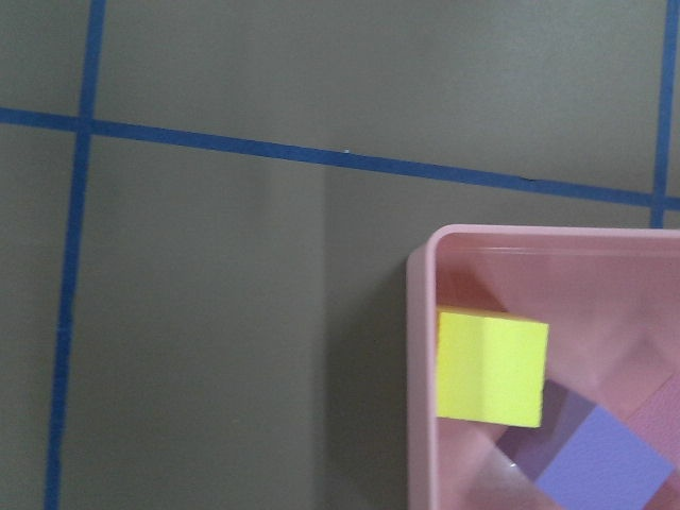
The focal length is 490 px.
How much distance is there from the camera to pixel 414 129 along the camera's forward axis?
344 millimetres

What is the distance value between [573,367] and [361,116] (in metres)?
0.23

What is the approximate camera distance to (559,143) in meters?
0.35

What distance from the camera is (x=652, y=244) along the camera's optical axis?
327 millimetres

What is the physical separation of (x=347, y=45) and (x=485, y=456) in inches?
11.60

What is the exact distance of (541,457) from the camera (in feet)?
0.96

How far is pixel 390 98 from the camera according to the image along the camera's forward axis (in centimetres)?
34.4

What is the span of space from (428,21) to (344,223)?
152 mm

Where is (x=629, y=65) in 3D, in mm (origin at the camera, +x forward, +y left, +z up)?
(349, -206, 137)

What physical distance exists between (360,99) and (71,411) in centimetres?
29.2

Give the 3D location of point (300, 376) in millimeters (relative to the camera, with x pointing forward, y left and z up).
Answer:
(341, 28, -83)

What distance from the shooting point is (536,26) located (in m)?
0.35

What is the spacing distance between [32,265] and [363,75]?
0.26 metres

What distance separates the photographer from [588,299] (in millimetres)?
345

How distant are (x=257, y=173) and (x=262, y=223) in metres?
0.04

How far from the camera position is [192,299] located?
1.112ft

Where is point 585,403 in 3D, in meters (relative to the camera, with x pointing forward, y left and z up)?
(0.296, -0.148, -0.088)

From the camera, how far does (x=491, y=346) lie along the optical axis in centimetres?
28.5
